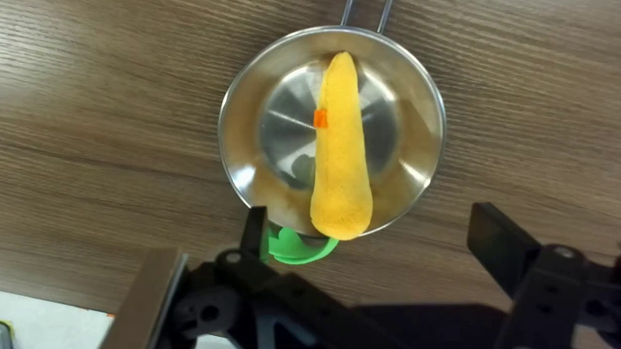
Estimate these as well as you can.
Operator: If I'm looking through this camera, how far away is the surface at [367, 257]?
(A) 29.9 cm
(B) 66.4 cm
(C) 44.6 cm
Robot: A
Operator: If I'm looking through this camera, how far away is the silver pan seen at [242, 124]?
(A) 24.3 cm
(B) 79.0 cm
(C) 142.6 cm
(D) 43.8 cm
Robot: A
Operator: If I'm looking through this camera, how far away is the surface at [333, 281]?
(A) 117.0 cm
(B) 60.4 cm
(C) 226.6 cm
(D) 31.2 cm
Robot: D
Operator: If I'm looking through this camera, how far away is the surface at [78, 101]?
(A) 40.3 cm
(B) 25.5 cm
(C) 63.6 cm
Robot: B
